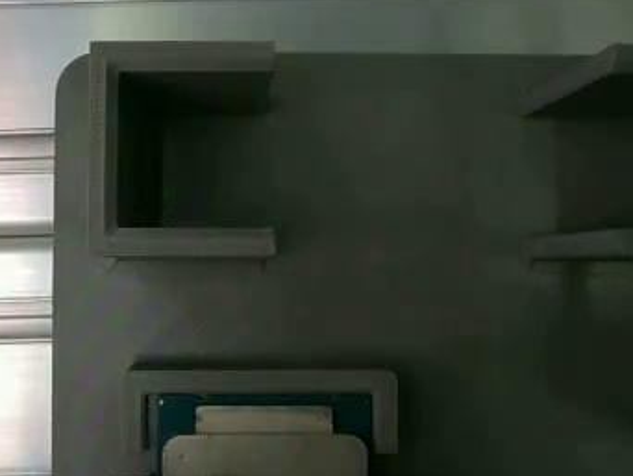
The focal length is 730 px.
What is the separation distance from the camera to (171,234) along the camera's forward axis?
0.420 ft

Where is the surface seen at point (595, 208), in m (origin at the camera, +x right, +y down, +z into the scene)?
(0.063, -0.007, 0.177)

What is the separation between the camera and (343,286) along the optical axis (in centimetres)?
16.9

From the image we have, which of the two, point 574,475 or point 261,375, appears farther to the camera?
point 574,475

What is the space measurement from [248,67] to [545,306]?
91 millimetres

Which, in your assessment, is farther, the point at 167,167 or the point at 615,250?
the point at 167,167

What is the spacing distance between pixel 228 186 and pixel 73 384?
57 millimetres

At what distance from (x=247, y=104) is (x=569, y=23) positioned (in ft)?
0.274

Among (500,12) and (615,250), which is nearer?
(615,250)

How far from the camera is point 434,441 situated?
17.2cm

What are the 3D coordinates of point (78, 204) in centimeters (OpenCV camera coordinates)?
(-5.4, -0.8, 16.2)

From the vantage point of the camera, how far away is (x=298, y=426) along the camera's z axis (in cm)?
15.4

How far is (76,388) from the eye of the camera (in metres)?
0.161

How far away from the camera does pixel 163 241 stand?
0.127 metres

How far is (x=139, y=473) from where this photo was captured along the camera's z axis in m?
0.152

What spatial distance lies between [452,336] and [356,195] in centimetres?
3.9

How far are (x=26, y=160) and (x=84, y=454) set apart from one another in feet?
0.230

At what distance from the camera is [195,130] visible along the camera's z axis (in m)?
0.166

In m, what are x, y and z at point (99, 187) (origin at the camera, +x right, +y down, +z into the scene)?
(-0.038, -0.009, 0.125)

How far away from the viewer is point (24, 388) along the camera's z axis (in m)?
0.165

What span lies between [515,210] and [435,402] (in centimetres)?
4.8
